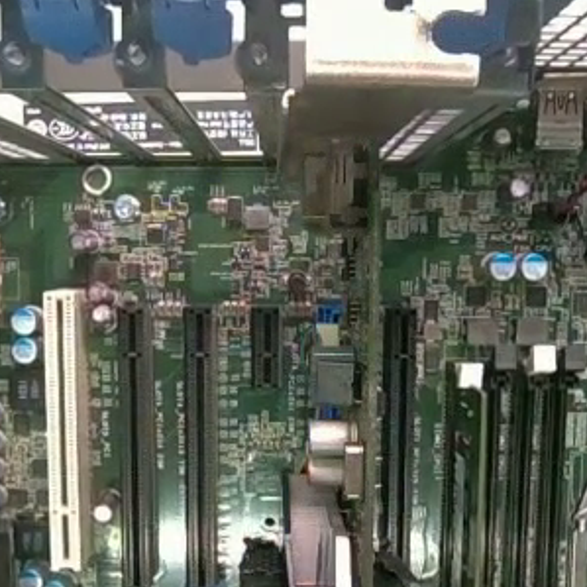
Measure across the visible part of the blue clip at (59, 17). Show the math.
Actual span ~ 1.3 cm
Edges: (24, 23), (107, 11)
Span in the image = sqrt((107 - 24)**2 + (23 - 11)**2) = 84 px
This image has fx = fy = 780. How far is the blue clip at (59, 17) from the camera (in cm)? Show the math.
Depth = focal length * actual span / span in the image = 780 * 1.3 / 84 = 12.1 cm
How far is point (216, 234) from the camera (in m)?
0.24
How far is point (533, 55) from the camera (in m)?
0.13
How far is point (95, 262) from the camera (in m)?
0.24
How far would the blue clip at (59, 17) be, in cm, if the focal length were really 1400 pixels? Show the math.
Depth = focal length * actual span / span in the image = 1400 * 1.3 / 84 = 21.7 cm
